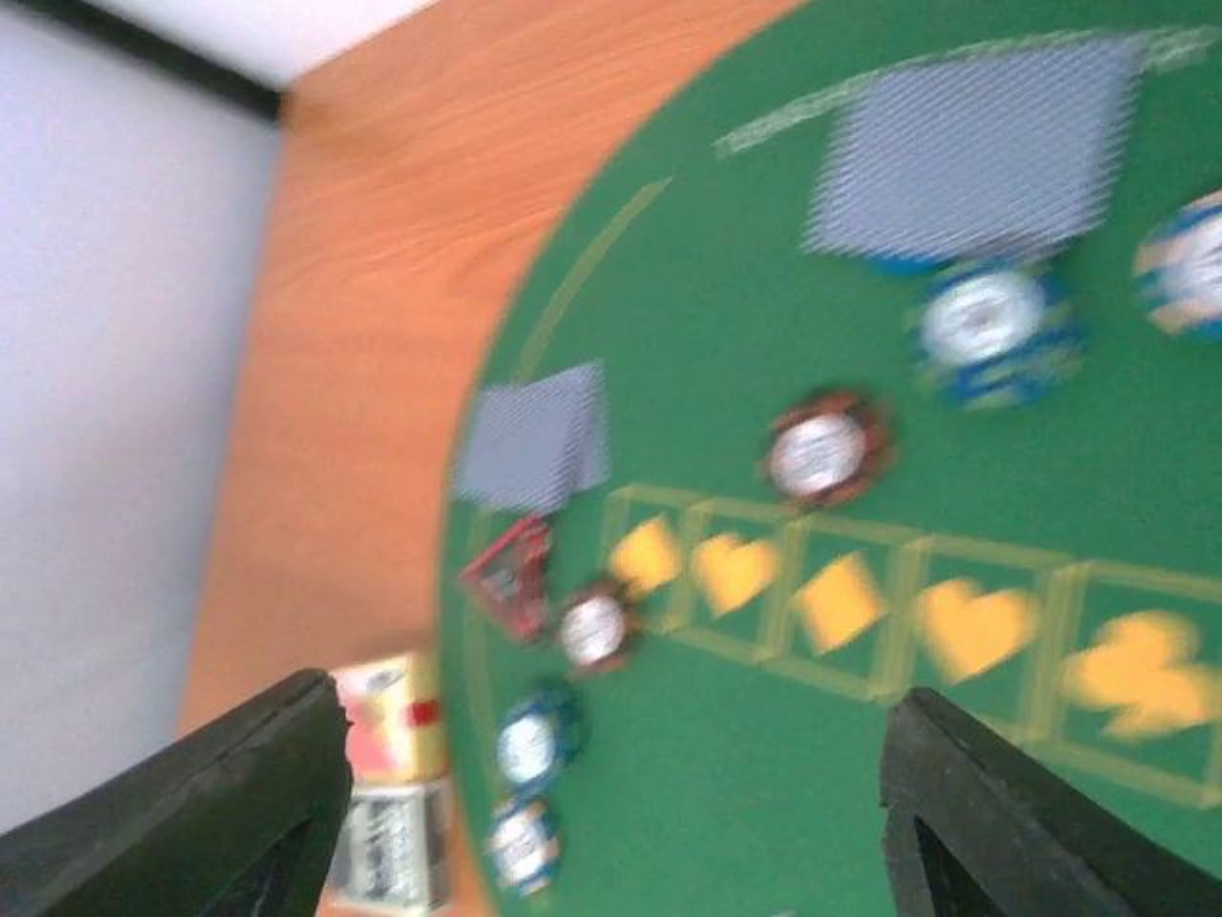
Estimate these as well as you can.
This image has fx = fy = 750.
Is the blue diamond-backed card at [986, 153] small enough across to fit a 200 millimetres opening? yes
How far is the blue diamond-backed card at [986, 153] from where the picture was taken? approx. 10.0 inches
